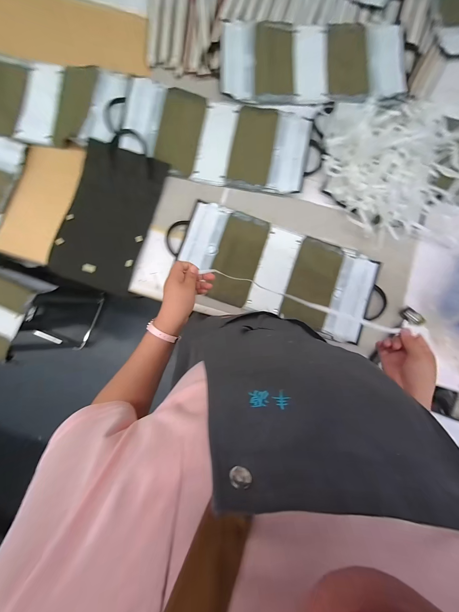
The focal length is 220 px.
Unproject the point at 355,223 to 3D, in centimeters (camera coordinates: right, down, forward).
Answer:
(34.1, -22.5, 59.2)

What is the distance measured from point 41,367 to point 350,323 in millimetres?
1879

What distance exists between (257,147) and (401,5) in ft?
1.951

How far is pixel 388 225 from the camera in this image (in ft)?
1.790

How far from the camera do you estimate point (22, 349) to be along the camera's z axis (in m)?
1.348

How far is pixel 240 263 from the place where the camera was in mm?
589

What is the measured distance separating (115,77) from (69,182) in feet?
1.070

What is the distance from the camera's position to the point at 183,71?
0.633m

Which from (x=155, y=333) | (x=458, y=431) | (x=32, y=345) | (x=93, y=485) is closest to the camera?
(x=93, y=485)

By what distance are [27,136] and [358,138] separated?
86.6 cm

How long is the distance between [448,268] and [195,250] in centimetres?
65.8

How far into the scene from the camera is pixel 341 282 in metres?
0.592

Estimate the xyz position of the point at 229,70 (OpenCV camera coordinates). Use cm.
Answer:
(0.0, -67.5, 62.5)

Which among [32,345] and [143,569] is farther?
[32,345]

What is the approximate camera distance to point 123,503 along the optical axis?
5.42 inches

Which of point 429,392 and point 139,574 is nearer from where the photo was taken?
point 139,574

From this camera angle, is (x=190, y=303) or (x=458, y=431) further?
(x=458, y=431)

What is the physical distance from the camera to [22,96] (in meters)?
0.618

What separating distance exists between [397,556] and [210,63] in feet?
3.302

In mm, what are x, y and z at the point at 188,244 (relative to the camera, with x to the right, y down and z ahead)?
(-111, -166, 587)

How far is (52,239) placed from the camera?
1.999 ft

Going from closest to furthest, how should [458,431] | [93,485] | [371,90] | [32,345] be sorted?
[93,485], [458,431], [371,90], [32,345]

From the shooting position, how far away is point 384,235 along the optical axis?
1.873ft
